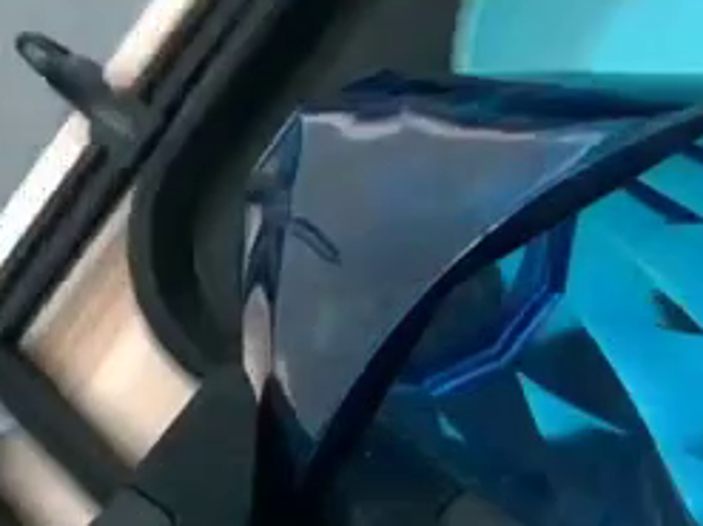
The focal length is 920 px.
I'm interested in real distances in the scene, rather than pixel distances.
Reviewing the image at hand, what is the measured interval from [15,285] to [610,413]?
0.311m

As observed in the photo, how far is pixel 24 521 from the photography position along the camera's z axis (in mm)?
381

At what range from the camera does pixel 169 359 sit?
360 mm

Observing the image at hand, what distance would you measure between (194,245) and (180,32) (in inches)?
3.49

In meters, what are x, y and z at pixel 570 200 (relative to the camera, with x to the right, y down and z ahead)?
(0.018, -0.005, 0.082)

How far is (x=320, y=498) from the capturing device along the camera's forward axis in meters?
0.081

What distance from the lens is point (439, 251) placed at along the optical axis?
8.3 cm

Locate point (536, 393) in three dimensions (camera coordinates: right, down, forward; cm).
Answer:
(2.5, 1.8, 13.7)

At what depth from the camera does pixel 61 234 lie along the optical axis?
1.250 feet

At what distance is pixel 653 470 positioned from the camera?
13.4cm

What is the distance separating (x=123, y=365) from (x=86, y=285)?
1.54 inches

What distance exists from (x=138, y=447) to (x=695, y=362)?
284mm

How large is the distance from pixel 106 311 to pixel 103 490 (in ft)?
0.247

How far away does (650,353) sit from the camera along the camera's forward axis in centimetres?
13.7

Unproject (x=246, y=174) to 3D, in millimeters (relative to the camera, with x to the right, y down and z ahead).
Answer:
(-44, -36, 377)

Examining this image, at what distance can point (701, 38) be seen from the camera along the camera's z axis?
0.336 metres

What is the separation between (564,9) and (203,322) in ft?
0.579

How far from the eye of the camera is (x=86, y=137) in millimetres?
373

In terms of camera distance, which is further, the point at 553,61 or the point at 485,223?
the point at 553,61
